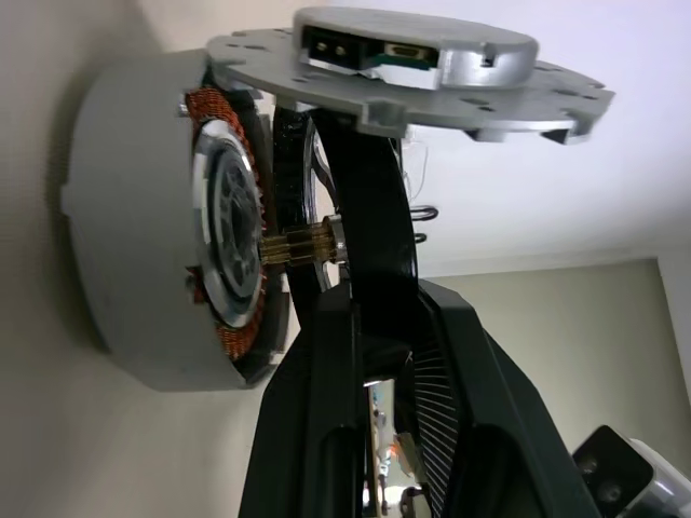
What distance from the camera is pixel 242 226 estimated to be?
11.2 centimetres

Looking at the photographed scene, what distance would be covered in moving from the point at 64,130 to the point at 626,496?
0.713ft

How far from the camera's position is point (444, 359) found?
0.066 m

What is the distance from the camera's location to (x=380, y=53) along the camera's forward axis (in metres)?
0.068

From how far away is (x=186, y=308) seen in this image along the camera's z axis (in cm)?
7.9

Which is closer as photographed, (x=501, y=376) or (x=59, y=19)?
(x=501, y=376)

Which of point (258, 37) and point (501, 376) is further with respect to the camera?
point (258, 37)

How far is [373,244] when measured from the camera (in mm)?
82

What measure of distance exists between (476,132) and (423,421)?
0.165 feet

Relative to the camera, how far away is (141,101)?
82 millimetres

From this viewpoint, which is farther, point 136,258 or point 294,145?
point 294,145

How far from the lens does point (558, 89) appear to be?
0.261 ft

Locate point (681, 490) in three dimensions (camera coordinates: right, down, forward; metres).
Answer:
(0.126, 0.086, 0.157)

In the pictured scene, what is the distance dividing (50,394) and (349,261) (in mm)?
61

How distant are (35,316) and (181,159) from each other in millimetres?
39

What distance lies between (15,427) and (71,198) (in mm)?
40

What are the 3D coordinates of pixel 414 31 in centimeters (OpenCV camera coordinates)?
(1.2, -4.0, 7.2)

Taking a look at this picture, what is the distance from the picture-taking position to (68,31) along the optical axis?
0.089 metres

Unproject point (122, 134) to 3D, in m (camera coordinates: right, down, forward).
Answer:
(-0.042, -0.024, 0.079)

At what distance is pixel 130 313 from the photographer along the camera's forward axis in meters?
0.080
